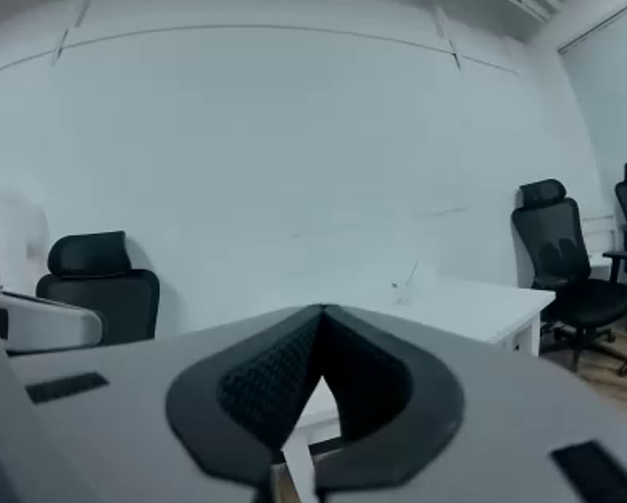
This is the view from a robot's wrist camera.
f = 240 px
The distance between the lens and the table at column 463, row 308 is 73.9 cm.
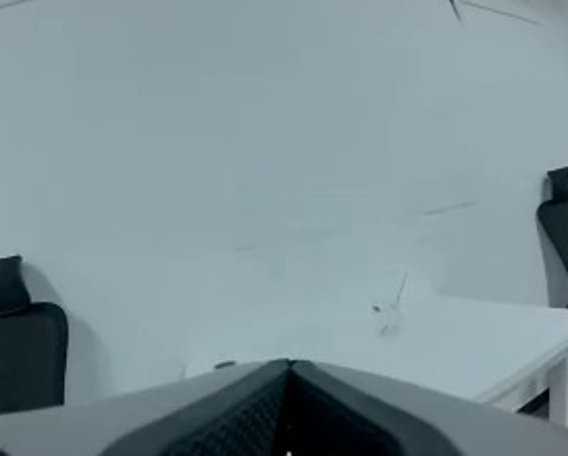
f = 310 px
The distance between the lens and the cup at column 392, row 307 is 80.0 cm.
